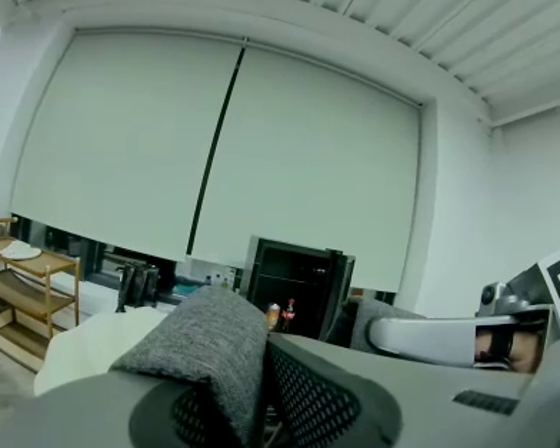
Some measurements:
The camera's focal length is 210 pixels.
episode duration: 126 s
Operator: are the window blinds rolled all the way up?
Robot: No, they're pulled down over most of the window.
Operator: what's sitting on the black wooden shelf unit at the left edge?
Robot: The shelf unit on the left is light brown rather than black, and there's a white item on top.
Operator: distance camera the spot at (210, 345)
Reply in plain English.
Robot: Seen from the camera, the spot at (210, 345) lies at a depth of 0.08 m.
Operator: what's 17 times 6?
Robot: 17 times 6 is 102.
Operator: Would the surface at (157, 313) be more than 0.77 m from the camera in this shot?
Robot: yes
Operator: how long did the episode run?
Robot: The episode ran for 126 s.
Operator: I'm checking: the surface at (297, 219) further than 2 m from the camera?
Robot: no
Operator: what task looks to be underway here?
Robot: Unclear, maybe handling the grey fabric item
